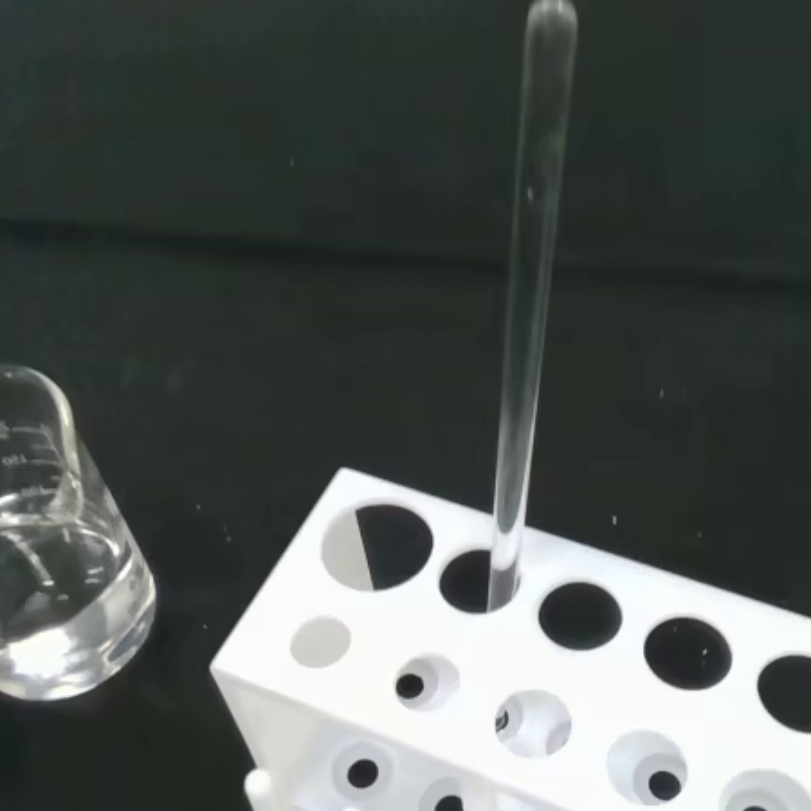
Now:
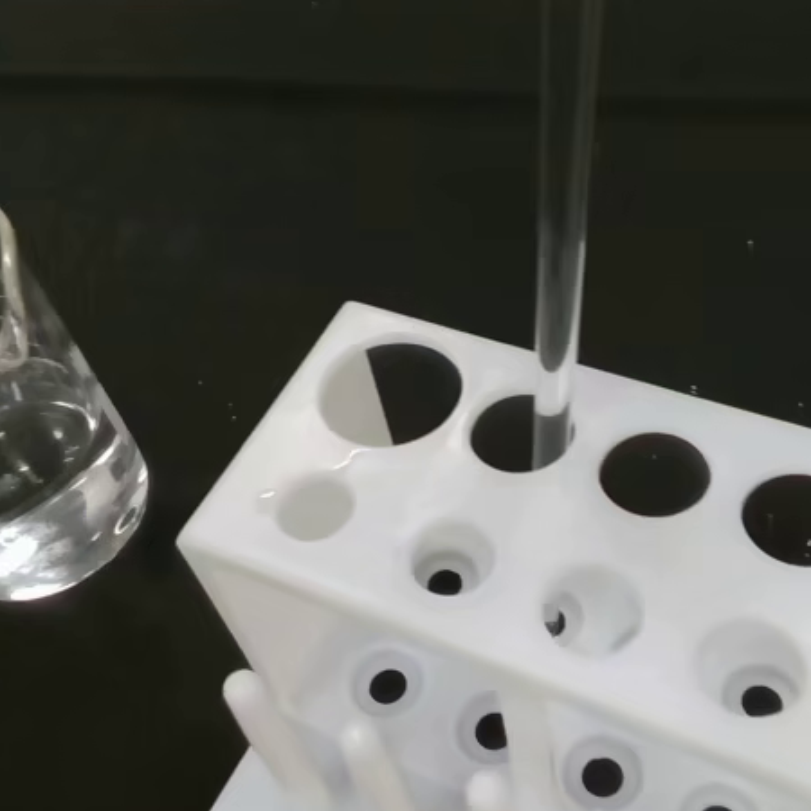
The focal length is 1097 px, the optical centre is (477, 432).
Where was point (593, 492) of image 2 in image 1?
[534, 629]
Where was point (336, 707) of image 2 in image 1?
[322, 792]
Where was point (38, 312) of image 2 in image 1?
[85, 467]
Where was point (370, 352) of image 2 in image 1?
[358, 511]
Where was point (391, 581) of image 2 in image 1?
[379, 699]
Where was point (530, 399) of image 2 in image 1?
[487, 554]
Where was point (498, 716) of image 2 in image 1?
[456, 799]
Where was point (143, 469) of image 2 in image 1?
[151, 581]
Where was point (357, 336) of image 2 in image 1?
[349, 498]
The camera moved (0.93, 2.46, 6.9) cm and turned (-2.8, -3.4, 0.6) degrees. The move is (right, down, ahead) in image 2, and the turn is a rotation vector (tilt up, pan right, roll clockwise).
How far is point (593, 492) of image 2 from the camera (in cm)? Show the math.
Same point in image 1: (534, 629)
Lens distortion: small
With the camera's turn undone = (534, 629) rotated by (2.8, 3.4, -0.6) degrees = (601, 574)
Disparity in y = 574 - 492 = 82 px
Pixels from centre = 574 - 432 = 142 px
Depth = (focal length · move down - pixels from centre · move ahead) / disparity = (1097 · 2.46 - 142 · 6.9) / 82 = (2698.62 - 979.8) / 82 = 1718.82 / 82 = 21.0 cm
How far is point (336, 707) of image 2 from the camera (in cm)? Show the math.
Same point in image 1: (322, 792)
Lens distortion: small
With the camera's turn undone = (322, 792) rotated by (2.8, 3.4, -0.6) degrees = (393, 733)
Disparity in x = 393 - 336 = 57 px
Pixels from centre = 393 - 477 = -84 px
Depth = (focal length · move right - pixels from centre · move ahead) / disparity = (1097 · 0.93 - (-84) · 6.9) / 57 = (1020.21 - (-579.6)) / 57 = 1599.81 / 57 = 28.1 cm
